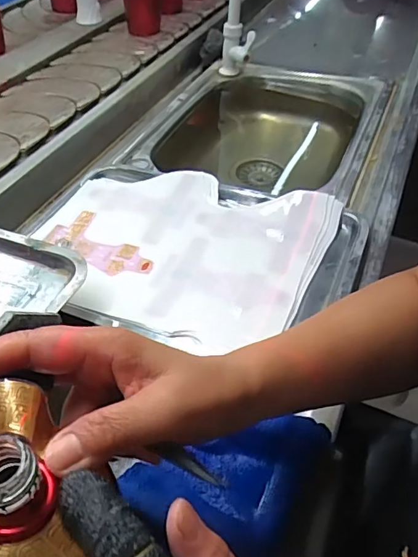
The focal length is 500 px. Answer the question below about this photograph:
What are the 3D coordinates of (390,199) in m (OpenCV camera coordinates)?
(0.232, -0.102, 0.666)

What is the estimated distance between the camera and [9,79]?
0.946 m

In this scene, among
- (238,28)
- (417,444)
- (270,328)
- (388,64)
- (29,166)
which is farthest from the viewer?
(388,64)

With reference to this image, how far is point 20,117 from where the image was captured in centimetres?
82.4

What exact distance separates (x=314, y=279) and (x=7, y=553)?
422 mm

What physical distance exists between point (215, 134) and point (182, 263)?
0.588 meters

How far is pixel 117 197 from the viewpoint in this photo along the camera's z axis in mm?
673

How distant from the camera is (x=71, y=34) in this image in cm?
110.9

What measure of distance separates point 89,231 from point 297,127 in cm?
51.0

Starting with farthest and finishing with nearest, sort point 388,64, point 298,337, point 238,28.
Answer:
point 388,64 → point 238,28 → point 298,337

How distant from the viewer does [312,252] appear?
575 millimetres

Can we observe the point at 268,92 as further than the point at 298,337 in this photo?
Yes

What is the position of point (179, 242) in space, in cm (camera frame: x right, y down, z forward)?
(-3.6, -4.3, 59.9)

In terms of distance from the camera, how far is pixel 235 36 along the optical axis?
0.954 m

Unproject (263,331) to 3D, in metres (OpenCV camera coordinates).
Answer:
(0.054, 0.054, 0.508)

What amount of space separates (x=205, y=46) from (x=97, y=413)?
1007 millimetres

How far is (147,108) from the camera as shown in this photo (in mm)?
953

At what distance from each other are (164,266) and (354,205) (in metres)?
0.263

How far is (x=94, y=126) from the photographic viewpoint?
793mm

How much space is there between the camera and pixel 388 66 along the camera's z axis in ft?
3.459

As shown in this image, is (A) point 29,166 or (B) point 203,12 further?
(B) point 203,12

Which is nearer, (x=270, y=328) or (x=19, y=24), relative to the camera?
(x=270, y=328)

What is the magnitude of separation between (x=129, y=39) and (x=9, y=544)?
3.617 feet
